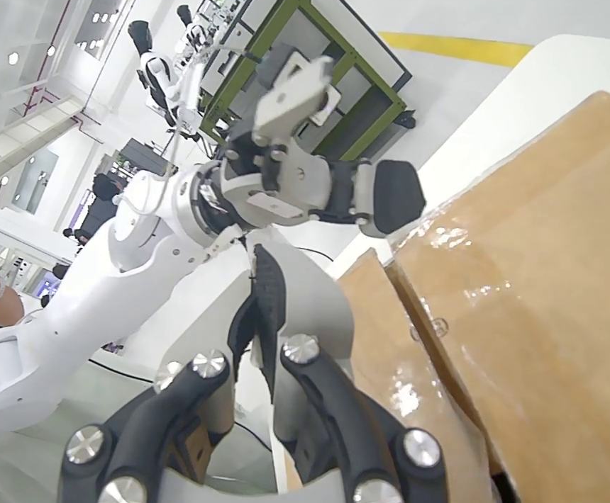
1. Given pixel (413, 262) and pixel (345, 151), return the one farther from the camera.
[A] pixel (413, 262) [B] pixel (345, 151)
B
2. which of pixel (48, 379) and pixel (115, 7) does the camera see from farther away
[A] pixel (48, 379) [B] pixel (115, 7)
B
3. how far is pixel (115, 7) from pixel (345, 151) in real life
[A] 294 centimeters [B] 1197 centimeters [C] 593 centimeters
C
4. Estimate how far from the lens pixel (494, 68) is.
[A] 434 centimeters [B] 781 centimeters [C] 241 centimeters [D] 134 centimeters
D
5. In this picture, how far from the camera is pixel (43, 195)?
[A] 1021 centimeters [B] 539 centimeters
B
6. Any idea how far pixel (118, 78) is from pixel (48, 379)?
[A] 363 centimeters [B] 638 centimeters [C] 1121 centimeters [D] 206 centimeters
B
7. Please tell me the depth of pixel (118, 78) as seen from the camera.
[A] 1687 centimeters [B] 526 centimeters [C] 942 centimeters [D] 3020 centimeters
B
